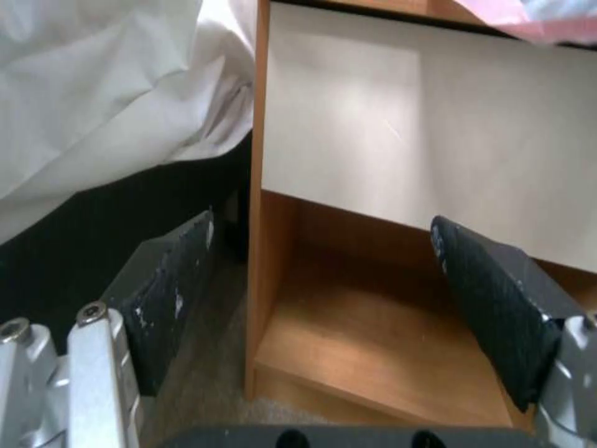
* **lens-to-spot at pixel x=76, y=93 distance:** 0.152 metres
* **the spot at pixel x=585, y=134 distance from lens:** 0.260 metres
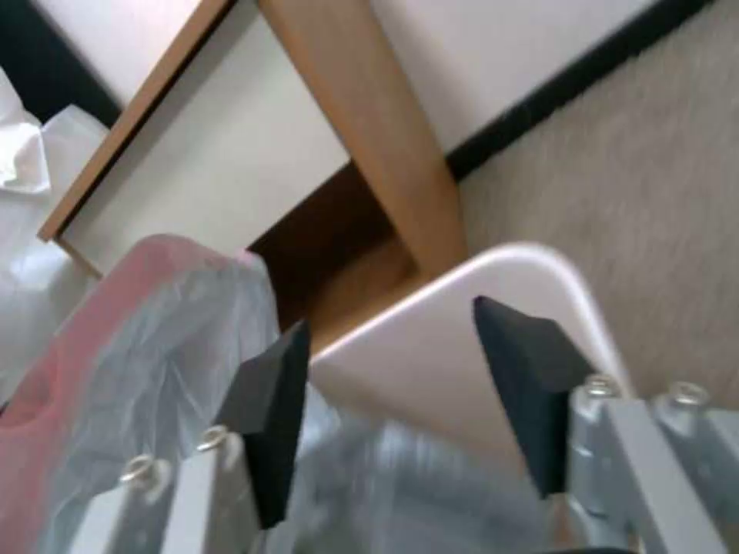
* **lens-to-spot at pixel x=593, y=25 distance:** 0.599 metres
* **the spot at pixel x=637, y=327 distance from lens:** 0.449 metres
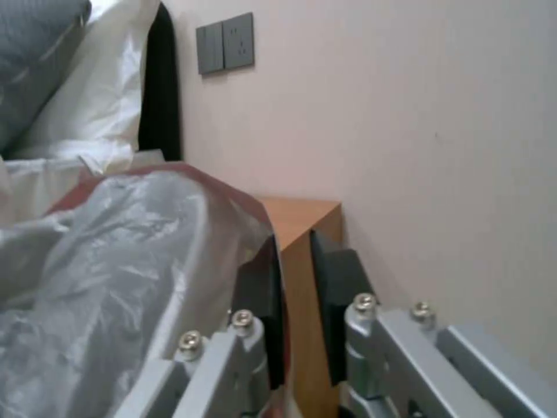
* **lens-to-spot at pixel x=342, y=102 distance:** 0.590 metres
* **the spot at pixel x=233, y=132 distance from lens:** 0.735 metres
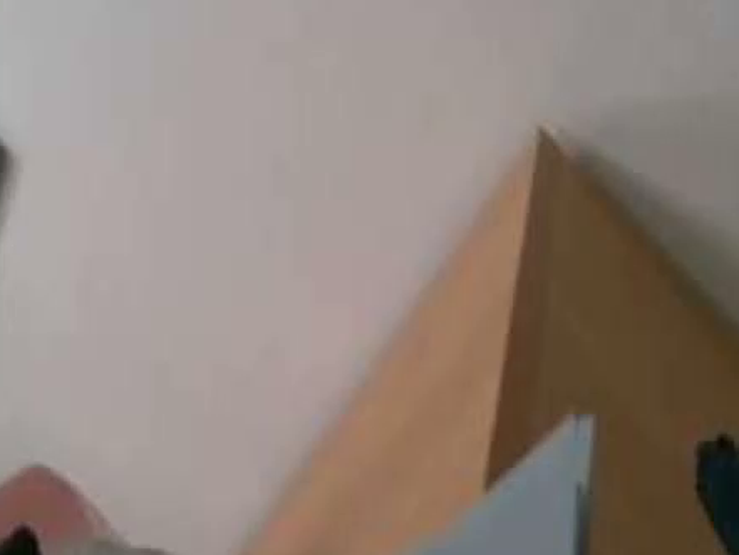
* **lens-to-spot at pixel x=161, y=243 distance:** 0.494 metres
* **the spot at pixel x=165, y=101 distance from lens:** 0.462 metres
